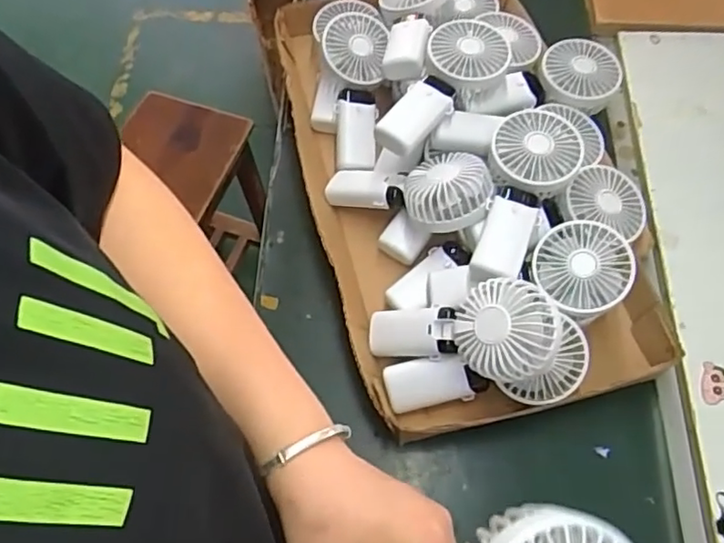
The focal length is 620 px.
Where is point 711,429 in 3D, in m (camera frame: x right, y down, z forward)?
(0.315, 0.142, 0.557)

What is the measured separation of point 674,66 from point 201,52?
138.7 centimetres

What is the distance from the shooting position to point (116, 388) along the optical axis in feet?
0.666

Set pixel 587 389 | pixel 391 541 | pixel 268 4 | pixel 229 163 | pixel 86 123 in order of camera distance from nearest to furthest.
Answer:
pixel 391 541, pixel 86 123, pixel 587 389, pixel 229 163, pixel 268 4

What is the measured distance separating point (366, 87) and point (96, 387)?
571 mm

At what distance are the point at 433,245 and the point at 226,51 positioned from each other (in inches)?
53.66

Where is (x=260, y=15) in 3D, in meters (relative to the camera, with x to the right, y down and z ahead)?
(-0.243, -0.613, 1.484)

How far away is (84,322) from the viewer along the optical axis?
200 millimetres

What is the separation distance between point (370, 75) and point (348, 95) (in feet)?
0.117

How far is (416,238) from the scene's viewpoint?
0.643 metres

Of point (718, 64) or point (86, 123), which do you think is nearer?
point (86, 123)

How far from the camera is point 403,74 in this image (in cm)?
67.2

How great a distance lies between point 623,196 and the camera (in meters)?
0.624

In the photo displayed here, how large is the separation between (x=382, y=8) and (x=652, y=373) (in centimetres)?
49.9

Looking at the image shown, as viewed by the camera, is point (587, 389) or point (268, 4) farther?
point (268, 4)

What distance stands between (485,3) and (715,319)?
461mm

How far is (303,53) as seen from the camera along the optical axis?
2.675 ft

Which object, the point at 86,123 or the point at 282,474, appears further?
the point at 86,123

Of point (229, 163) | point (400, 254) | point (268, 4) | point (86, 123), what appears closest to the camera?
point (86, 123)

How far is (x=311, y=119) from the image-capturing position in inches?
28.59

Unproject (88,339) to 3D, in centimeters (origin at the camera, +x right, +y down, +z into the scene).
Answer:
(-8.8, 2.2, 20.0)

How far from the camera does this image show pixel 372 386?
1.859 feet

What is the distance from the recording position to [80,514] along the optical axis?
187mm
